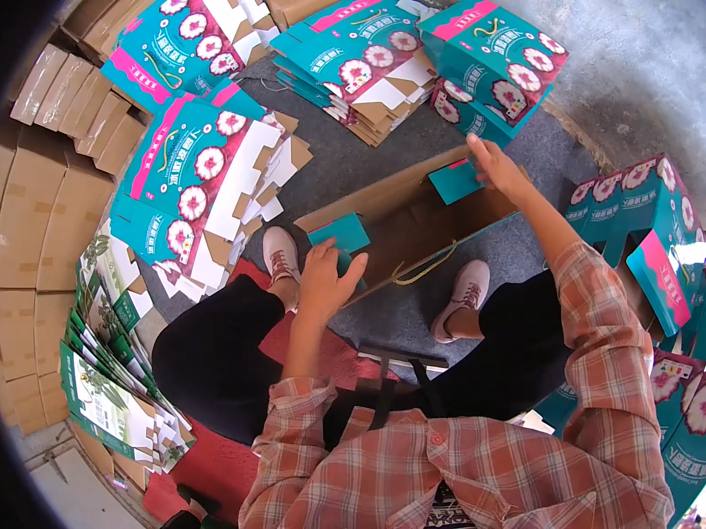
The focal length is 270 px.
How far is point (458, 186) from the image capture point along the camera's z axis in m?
0.450

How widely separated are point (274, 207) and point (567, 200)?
0.959 metres

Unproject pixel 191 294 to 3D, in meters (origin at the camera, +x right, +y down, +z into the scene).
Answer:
(-0.490, 0.088, 0.711)

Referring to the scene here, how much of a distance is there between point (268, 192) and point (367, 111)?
0.356 meters

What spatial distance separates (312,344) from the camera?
13.74 inches

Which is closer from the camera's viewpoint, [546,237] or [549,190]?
[546,237]

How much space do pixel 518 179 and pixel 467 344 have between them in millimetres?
525

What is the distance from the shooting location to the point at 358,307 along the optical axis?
736 millimetres

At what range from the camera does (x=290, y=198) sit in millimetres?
771

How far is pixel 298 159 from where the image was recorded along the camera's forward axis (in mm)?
725

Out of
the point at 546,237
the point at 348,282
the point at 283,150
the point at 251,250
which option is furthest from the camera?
the point at 251,250

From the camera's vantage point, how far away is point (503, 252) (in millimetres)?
709

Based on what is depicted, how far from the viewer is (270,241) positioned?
72.0 cm

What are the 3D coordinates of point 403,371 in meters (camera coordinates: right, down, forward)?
(0.133, 0.294, 0.696)

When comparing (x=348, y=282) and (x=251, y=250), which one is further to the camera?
(x=251, y=250)

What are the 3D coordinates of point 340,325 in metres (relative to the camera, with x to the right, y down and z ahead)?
(-0.035, 0.166, 0.731)

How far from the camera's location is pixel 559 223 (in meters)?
0.264

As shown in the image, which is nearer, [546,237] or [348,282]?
[546,237]

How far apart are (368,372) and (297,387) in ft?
1.414

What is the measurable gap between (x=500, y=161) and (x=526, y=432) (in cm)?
35.2

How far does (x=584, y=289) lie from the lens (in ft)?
0.711

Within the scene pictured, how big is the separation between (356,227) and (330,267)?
0.127 meters

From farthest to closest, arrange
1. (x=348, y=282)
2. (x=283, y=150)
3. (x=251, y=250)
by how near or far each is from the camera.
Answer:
(x=251, y=250) → (x=283, y=150) → (x=348, y=282)
